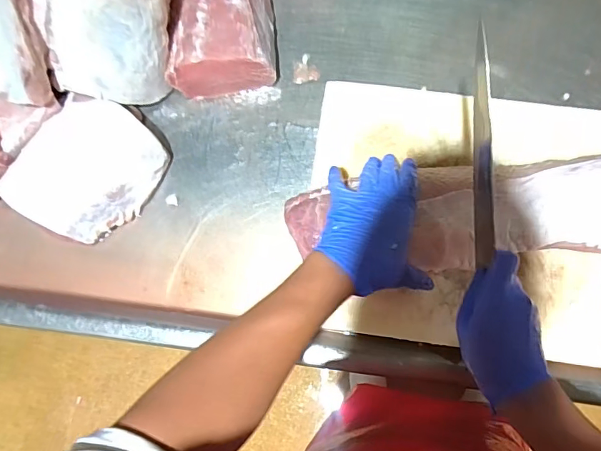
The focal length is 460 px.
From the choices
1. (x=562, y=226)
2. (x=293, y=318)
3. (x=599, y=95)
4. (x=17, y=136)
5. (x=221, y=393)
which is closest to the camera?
(x=221, y=393)

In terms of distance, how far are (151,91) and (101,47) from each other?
0.238ft

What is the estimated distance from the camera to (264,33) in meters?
0.60

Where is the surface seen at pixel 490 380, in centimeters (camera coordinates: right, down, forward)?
(17.4, 14.1, 38.7)

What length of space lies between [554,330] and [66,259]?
611 mm

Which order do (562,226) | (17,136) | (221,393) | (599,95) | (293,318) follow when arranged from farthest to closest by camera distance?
(17,136), (599,95), (562,226), (293,318), (221,393)

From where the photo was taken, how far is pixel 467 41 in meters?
0.61

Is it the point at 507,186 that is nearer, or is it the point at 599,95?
the point at 507,186

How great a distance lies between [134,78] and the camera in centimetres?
60.1

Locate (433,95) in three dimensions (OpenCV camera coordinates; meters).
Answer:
(0.171, -0.163, 0.585)

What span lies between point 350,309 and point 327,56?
1.098 ft

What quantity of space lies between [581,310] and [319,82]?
43.4 centimetres

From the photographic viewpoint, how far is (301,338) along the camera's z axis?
0.38 metres

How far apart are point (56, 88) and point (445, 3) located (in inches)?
19.83

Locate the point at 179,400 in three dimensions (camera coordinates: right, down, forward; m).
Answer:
(-0.085, 0.127, 0.329)

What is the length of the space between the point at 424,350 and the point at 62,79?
0.55 m

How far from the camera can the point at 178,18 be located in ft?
1.99

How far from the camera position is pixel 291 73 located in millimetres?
633

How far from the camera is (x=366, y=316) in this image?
529 millimetres

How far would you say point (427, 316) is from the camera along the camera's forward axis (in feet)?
1.71

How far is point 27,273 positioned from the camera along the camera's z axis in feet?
2.12

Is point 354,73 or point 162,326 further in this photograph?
point 354,73

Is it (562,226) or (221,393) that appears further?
(562,226)
